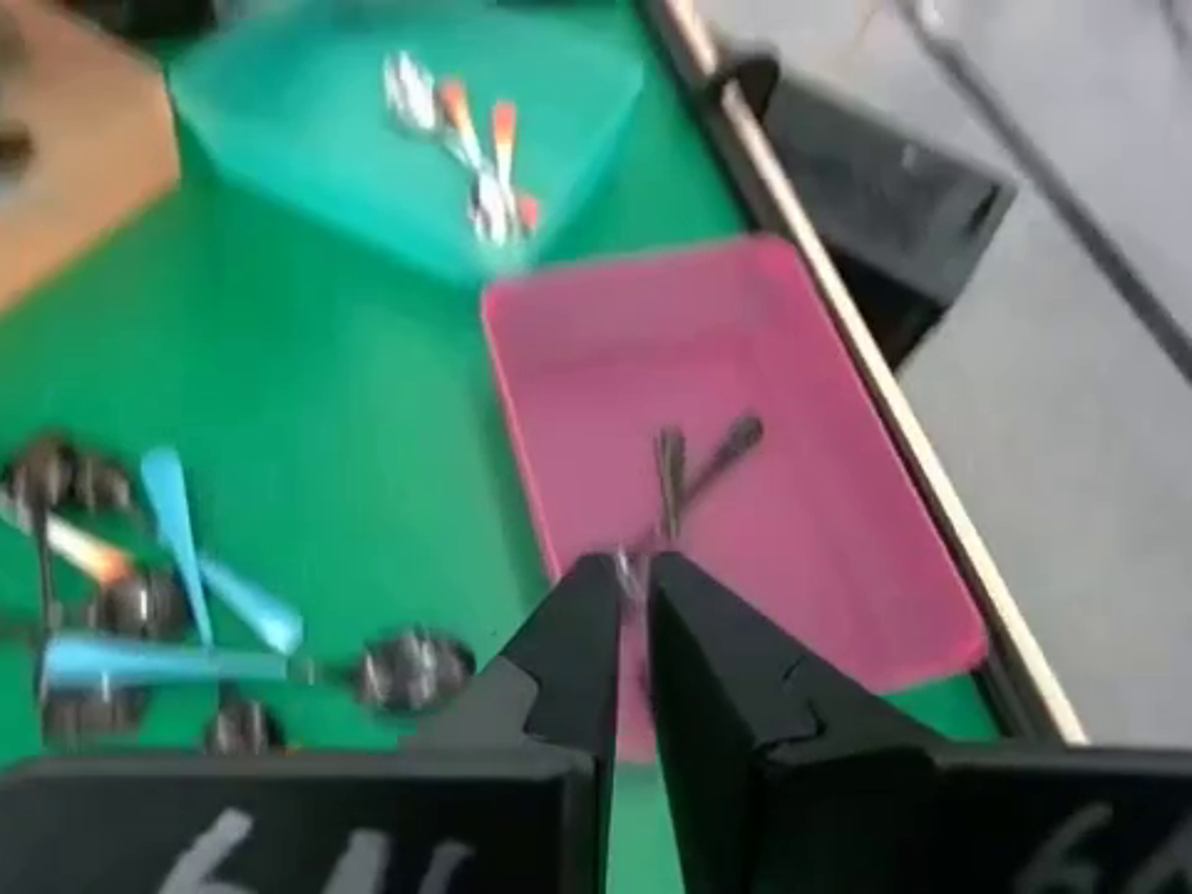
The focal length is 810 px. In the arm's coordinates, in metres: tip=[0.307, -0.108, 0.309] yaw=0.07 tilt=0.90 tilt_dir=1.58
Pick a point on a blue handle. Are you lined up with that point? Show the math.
Blue handle: pixel (93, 659)
Going straight down, the gripper lands at: (514, 831)
Error right in the picture ≈ -0.202 m
Error up in the picture ≈ 0.068 m
Picture right, in the arm's axes = (cos(yaw), sin(yaw)) = (cos(0.07), sin(0.07)) = (0.998, 0.070)
Picture up, in the arm's axes = (-sin(yaw), cos(yaw)) = (-0.070, 0.998)
Move = error right * picture right + error up * picture up = -0.202 * (0.998, 0.070) + 0.068 * (-0.070, 0.998) = (-0.206, 0.054) m
New position = tip + move = (0.307, -0.108) + (-0.206, 0.054) = (0.101, -0.054) m
Length of the move = sqrt((-0.206)^2 + 0.054^2) = 0.213 m
Lined up (within 0.02 m)? 0.213 >= 0.02, so no
